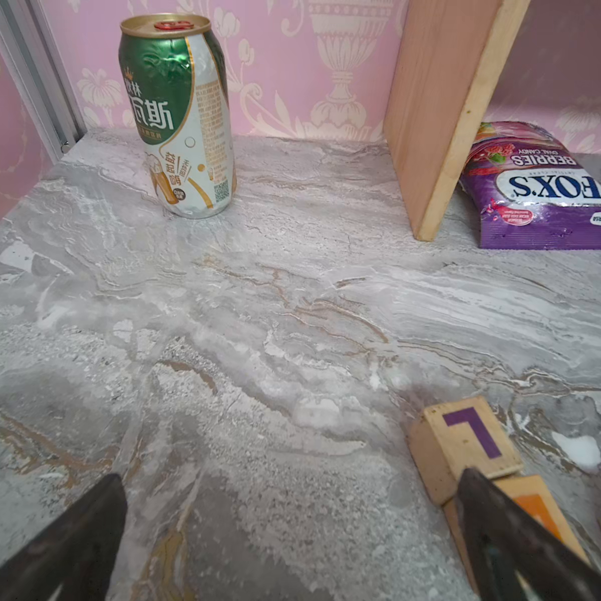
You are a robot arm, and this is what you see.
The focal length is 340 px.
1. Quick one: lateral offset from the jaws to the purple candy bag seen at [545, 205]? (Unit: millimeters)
right 196 mm
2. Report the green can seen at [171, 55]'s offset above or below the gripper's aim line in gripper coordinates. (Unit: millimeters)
up 116 mm
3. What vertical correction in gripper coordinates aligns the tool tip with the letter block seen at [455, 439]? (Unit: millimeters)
down 22 mm
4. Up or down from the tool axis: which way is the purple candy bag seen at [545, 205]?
up
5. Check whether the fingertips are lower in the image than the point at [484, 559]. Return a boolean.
false
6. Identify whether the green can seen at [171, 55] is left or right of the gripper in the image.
left
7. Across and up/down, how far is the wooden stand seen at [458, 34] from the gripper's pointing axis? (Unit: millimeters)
right 104 mm, then up 130 mm
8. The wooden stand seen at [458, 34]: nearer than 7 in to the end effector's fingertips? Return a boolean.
false
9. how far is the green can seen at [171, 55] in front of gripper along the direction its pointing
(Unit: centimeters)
approx. 17.0 cm
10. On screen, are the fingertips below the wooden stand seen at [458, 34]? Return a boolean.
true
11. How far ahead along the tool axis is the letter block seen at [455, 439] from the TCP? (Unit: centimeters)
approx. 3.5 cm
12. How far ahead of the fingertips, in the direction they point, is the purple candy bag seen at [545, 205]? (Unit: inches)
approx. 7.9 in
